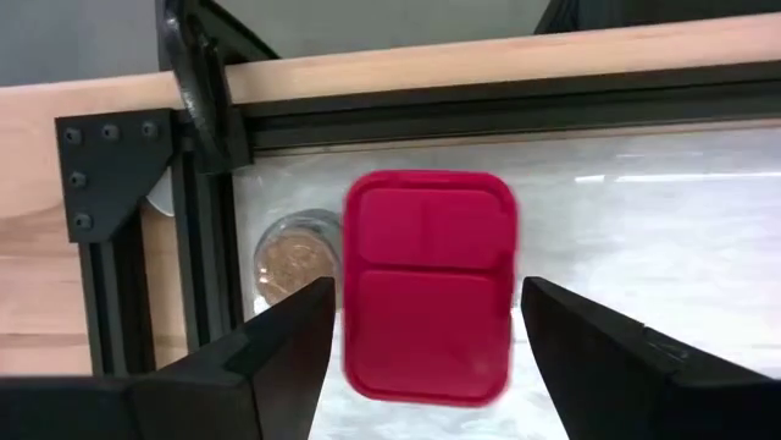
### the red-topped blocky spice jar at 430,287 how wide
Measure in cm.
About 4.7 cm.

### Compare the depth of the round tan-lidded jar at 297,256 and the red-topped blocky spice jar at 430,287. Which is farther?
The round tan-lidded jar.

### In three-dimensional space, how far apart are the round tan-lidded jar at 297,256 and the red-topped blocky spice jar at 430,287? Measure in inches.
About 2.1 in.

